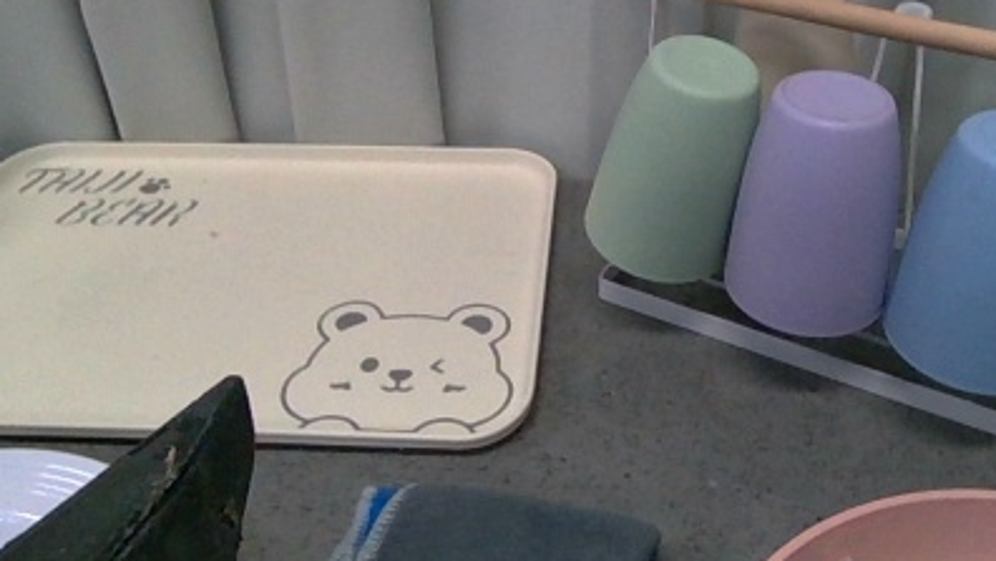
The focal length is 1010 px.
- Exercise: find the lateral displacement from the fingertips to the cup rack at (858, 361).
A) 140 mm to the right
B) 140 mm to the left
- A
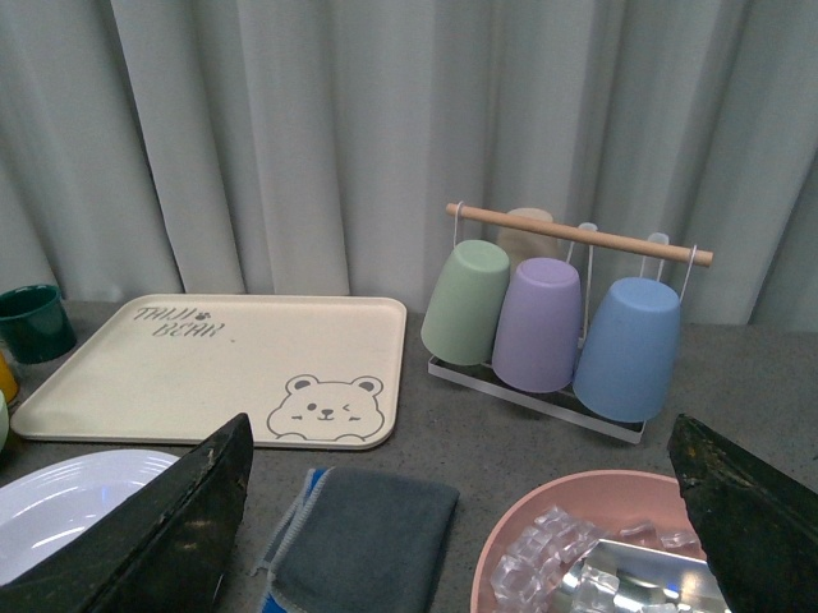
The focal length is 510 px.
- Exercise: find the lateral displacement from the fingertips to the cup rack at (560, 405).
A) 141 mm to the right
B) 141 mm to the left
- A
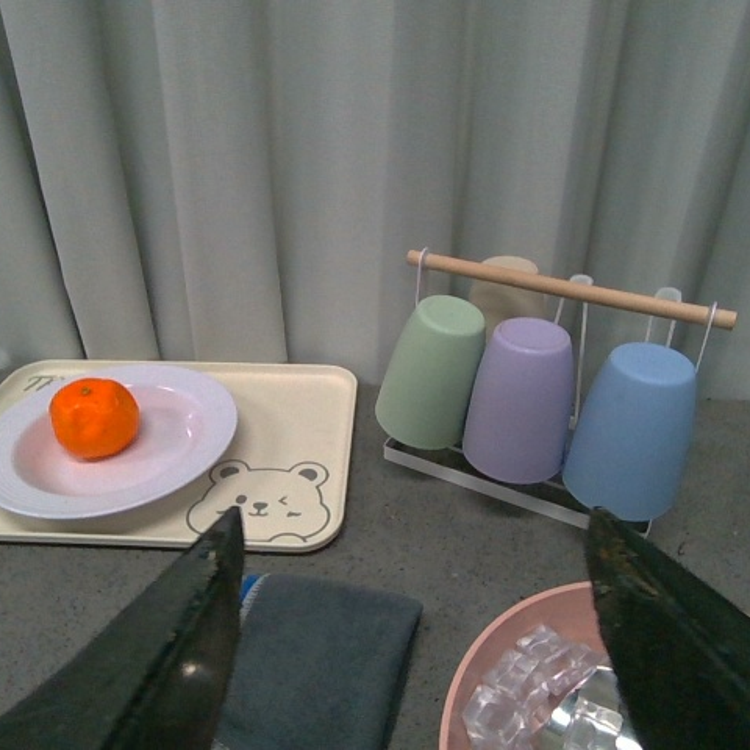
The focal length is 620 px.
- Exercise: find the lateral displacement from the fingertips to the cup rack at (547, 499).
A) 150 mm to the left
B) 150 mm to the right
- B
